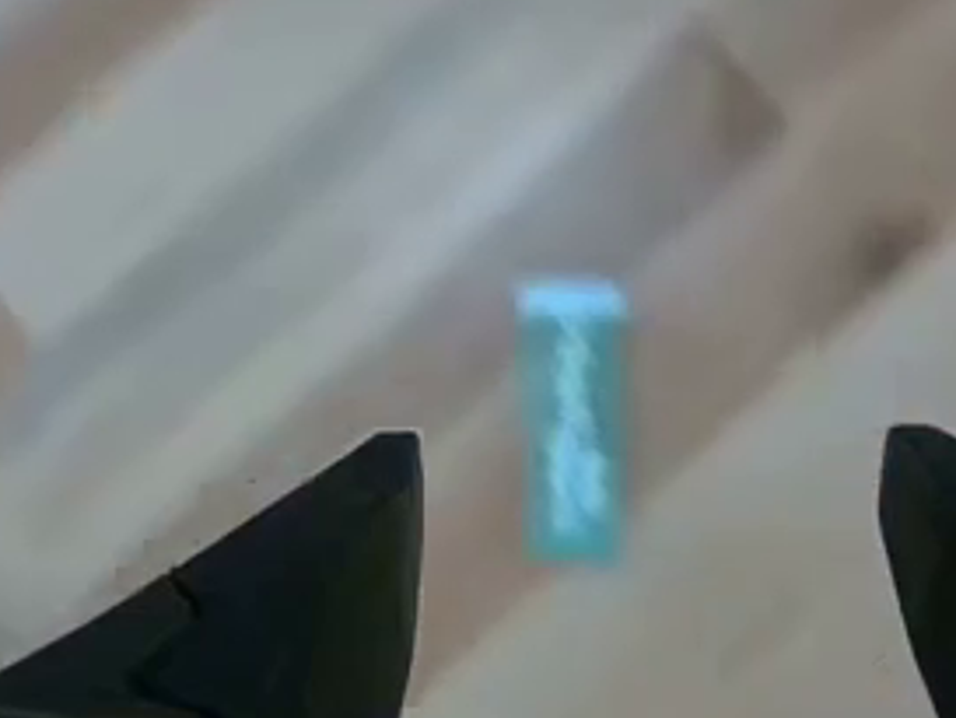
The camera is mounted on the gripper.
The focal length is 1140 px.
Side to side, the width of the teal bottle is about 2.4 cm.
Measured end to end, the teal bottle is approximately 6.8 cm.
